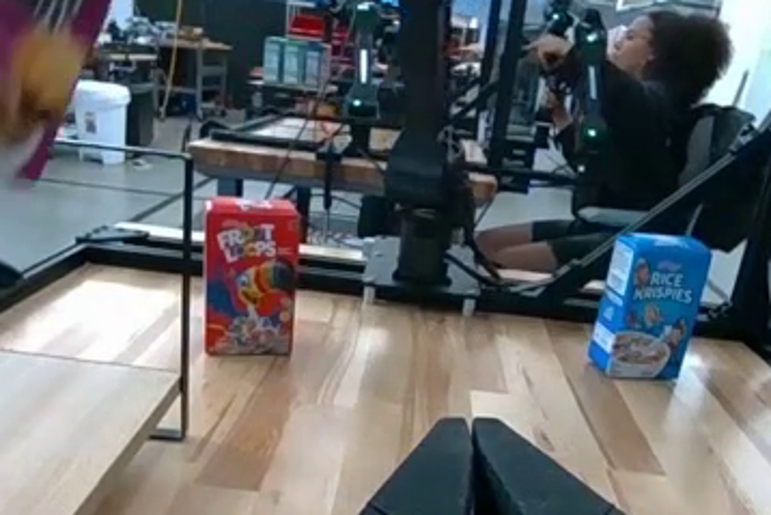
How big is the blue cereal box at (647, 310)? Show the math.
Actual size ≈ 12.9 cm
Edge pixels: (632, 376), (666, 236)
Apparent size = √((666 − 632)² + (376 − 236)²) = 144 px
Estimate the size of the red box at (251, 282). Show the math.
Actual size ≈ 12.6 cm
Edge pixels: (251, 203), (251, 354)
Apparent size = 354 − 203 = 151 px
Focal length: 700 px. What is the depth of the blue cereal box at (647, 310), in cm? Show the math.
Distance = focal length × actual size / apparent size = 700 × 12.9 / 144 = 62.7 cm
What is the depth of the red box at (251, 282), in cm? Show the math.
Distance = focal length × actual size / apparent size = 700 × 12.6 / 151 = 58.4 cm
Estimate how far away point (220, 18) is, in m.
4.522
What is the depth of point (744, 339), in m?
0.770
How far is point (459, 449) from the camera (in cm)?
9.1
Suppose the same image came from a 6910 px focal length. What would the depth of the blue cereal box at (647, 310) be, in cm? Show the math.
Distance = focal length × actual size / apparent size = 6910 × 12.9 / 144 = 619.0 cm
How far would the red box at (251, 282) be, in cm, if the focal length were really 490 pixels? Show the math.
Distance = focal length × actual size / apparent size = 490 × 12.6 / 151 = 40.9 cm
